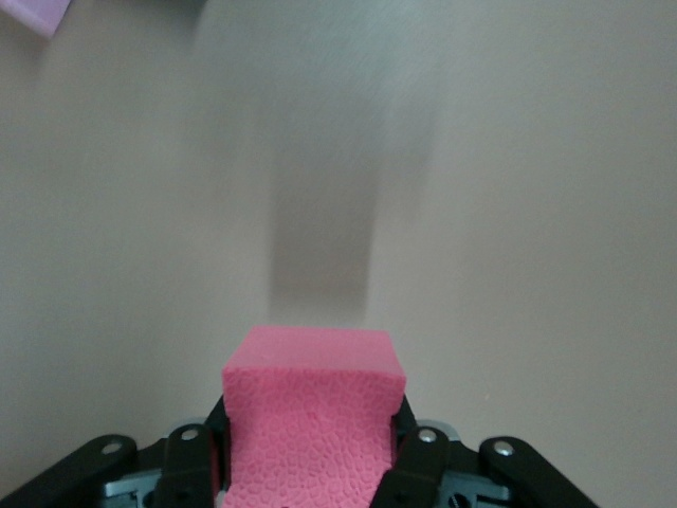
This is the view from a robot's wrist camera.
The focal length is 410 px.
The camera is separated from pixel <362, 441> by 5.0 in.
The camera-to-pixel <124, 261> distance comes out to 10.0 in.
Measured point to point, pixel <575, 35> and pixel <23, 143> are 13.3 in apart.
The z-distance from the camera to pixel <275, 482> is 5.0 in.
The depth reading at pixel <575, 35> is 9.7 in.
